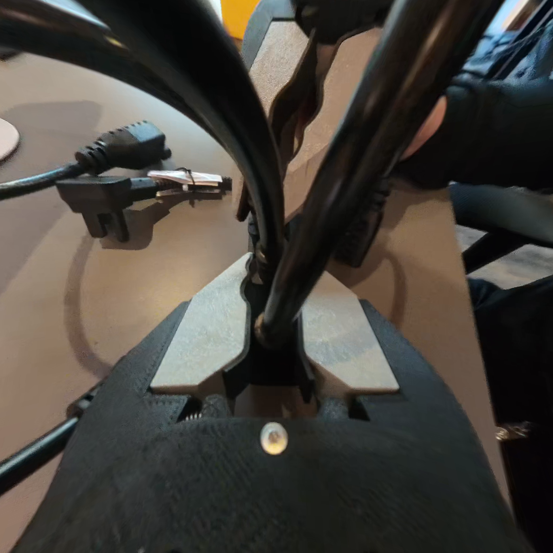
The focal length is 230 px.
<question>Determine whether point (77, 370) is located at a distance greater than 0.27 meters from the camera.</question>
<answer>No.</answer>
<question>Please report the distance between the lens and point (337, 54). (in m) Round it.</question>
<answer>0.11 meters.</answer>
<question>Along the viewing direction, how far away is point (365, 279)? (in m) Round it.</question>
<answer>0.19 meters.</answer>
<question>Check whether point (435, 255) lies at a greater depth than point (352, 18).</question>
<answer>Yes.</answer>
<question>Give me the range from the camera to point (41, 198). (in m) Round it.</question>
<answer>0.18 meters.</answer>
<question>Give the depth of point (387, 324) relative to the camera. (in m) Round it.</question>
<answer>0.08 meters.</answer>
<question>What's the length of the vector from point (337, 54) to point (435, 255)? (in m) Round it.</question>
<answer>0.18 meters.</answer>
